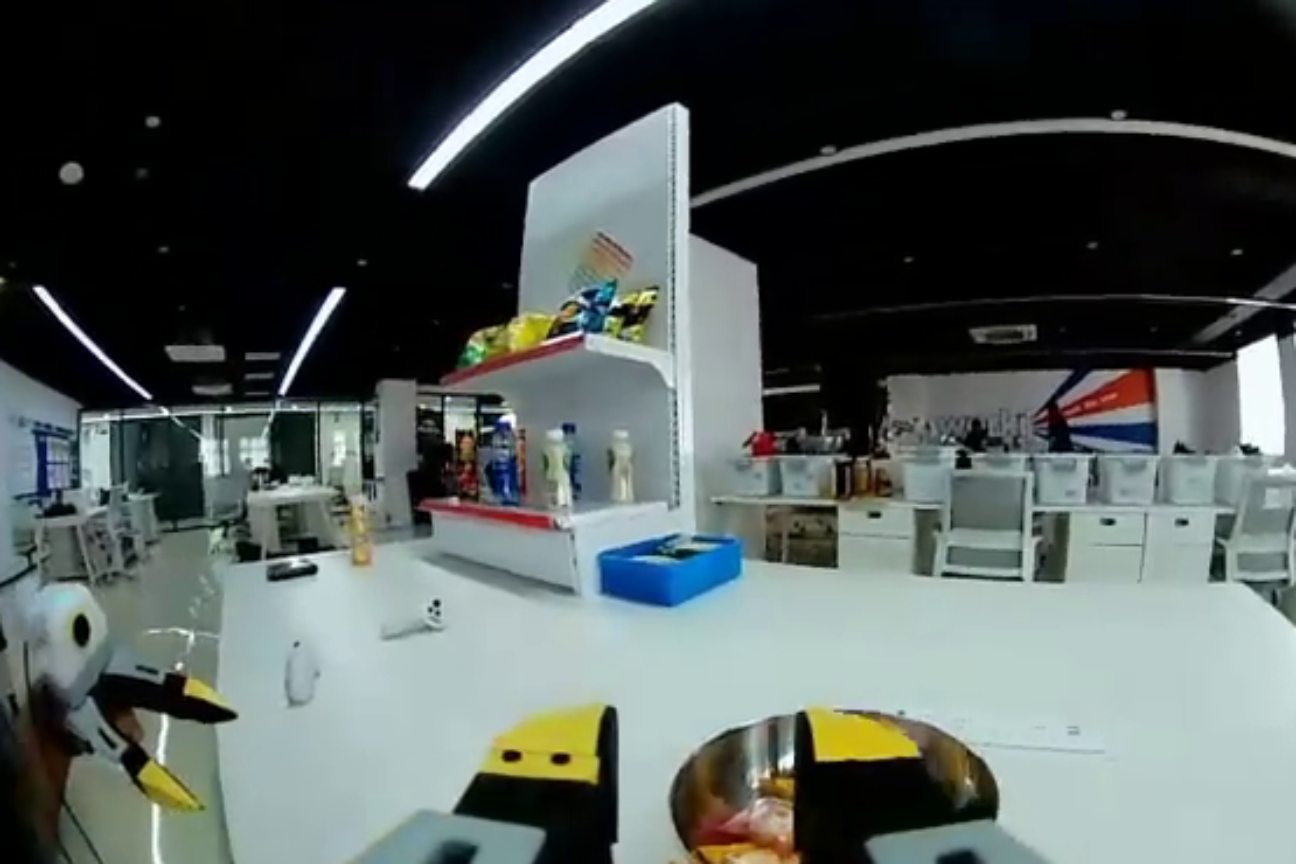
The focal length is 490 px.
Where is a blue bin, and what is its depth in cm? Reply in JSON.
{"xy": [666, 568], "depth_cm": 89.5}
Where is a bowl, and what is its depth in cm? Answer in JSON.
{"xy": [727, 778], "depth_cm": 29.6}
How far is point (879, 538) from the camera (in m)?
2.35
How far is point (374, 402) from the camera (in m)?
5.75
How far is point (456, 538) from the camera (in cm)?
125.1
